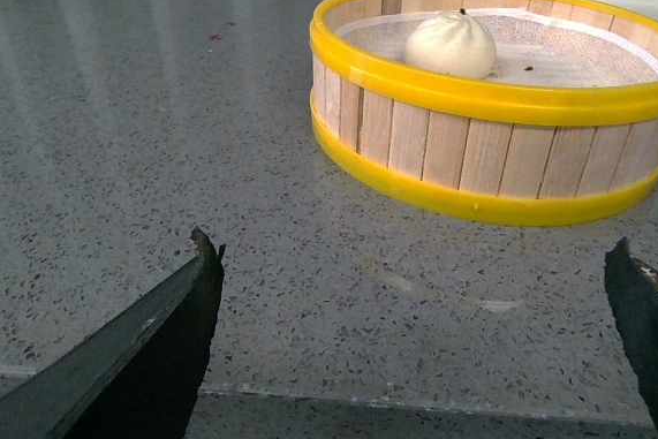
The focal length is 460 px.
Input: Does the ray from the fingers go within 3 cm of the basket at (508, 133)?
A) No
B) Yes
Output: A) No
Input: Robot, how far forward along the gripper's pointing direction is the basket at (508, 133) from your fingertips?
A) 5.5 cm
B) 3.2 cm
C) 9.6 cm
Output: C) 9.6 cm
